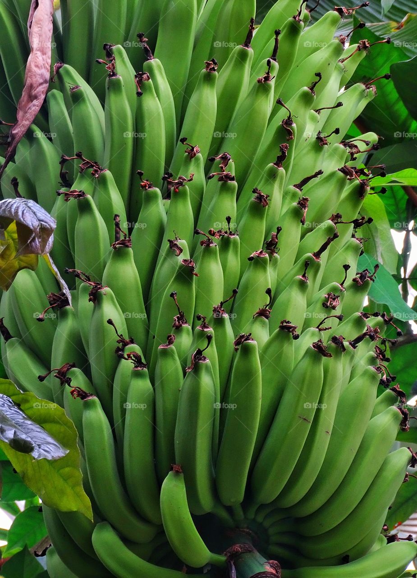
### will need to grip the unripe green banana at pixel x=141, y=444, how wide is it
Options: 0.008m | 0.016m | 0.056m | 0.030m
0.030m

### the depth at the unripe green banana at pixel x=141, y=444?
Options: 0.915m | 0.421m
0.915m

